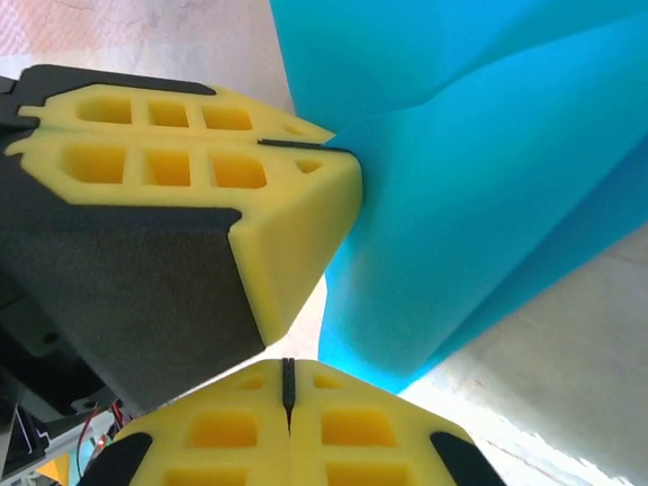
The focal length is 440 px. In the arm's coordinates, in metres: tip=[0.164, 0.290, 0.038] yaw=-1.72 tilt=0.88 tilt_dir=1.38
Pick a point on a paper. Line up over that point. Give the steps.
Paper: pixel (468, 171)
Where the gripper would land: (360, 339)
Gap right in the image ≈ 0.018 m
Gap up in the image ≈ 0.045 m
Image right, in the arm's axes = (cos(yaw), sin(yaw)) = (cos(-1.72), sin(-1.72)) = (-0.149, -0.989)
Image up, in the arm's axes = (-sin(yaw), cos(yaw)) = (0.989, -0.149)
Move = gap right × image right + gap up × image up = 0.018 × (-0.149, -0.989) + 0.045 × (0.989, -0.149) = (0.042, -0.025) m
Target = tip + move = (0.164, 0.290) + (0.042, -0.025) = (0.206, 0.265) m
Length of the move = √(0.042² + (-0.025)²) = 0.049 m
Already lined up (within 0.02 m)? 0.049 ≥ 0.02, so no
